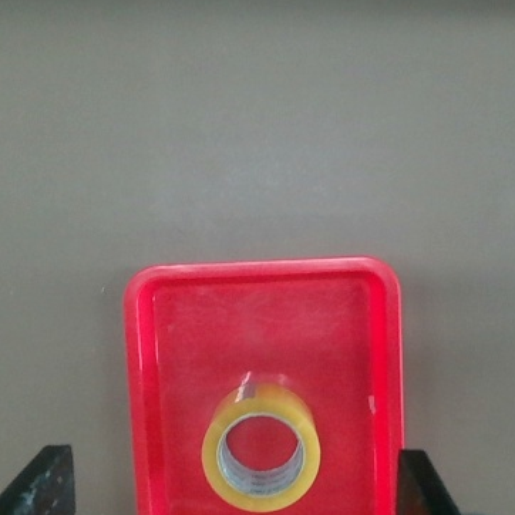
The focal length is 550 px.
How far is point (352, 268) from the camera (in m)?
0.53
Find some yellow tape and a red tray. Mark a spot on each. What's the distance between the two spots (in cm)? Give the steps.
Yellow tape: at (249, 488), depth ≈ 52.7 cm
Red tray: at (312, 325), depth ≈ 55.7 cm
Difference in the image plane ≈ 16.6 cm
Depth difference = 55.7 - 52.7 = 3.0 cm
Straight-line distance = √(difference in the image plane² + depth difference²) = √(16.6² + 3.0²) = 16.9 cm
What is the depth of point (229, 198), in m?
0.55
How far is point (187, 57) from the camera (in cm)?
54.2
